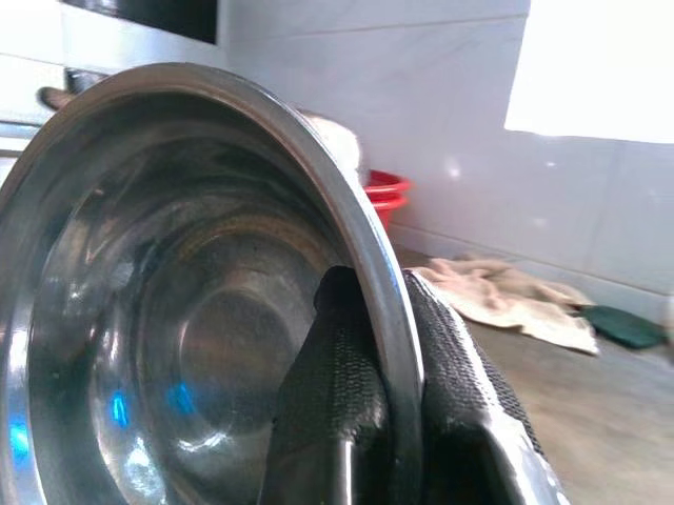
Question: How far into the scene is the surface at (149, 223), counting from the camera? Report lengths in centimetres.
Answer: Roughly 13.9 cm.

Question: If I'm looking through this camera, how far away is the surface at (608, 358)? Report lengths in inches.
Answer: Roughly 15.2 in.

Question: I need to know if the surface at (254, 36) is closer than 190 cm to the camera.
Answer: Yep.

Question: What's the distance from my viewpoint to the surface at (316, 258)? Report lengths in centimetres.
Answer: Roughly 11.8 cm.

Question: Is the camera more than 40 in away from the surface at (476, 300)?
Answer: Nope.

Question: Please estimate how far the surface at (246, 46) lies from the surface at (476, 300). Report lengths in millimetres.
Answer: Roughly 712 mm.

